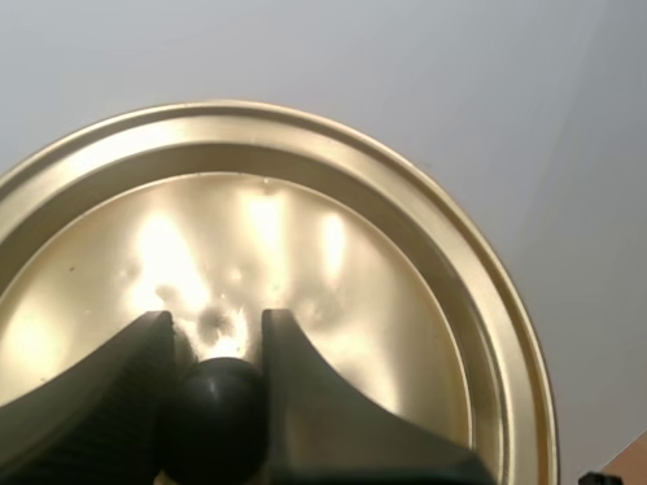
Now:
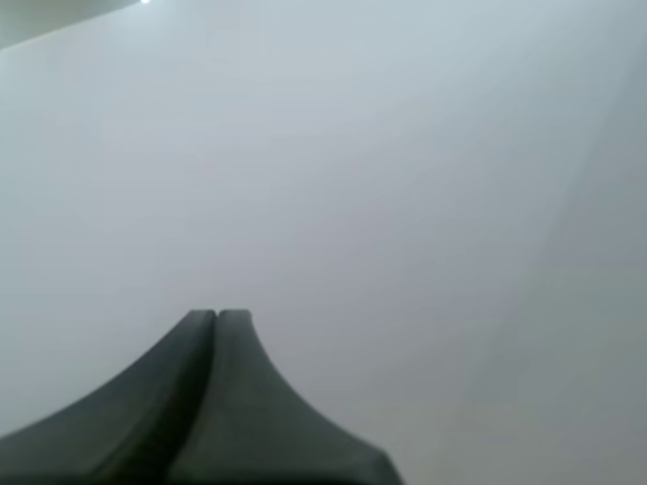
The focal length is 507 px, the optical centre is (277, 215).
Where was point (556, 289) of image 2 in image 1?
[568, 192]
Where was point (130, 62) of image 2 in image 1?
out of view
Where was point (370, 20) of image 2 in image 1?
out of view
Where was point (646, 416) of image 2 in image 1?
out of view
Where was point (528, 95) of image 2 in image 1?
out of view
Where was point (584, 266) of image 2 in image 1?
[594, 160]
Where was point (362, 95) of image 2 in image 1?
out of view
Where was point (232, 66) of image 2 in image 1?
out of view
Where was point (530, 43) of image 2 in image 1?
out of view
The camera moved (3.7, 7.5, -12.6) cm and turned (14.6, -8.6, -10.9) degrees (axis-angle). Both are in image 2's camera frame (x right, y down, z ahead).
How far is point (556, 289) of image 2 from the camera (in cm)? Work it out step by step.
Match in image 1: (568, 192)
Lens distortion: small
With the camera's turn undone = (568, 192) rotated by (-14.6, 8.6, 10.9) degrees = (679, 400)
Shift in x = 679 - 556 = 123 px
Pixels from centre = 679 - 277 = 402 px
Depth = (focal length * move right - pixels from centre * move ahead) / shift = (507 * 3.7 - 402 * (-12.6)) / 123 = (1875.9 - (-5065.2)) / 123 = 6941.1 / 123 = 56.4 cm
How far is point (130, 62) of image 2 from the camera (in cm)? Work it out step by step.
Match in image 1: out of view, so can't triangulate
Depth by eye: about 50.3 cm
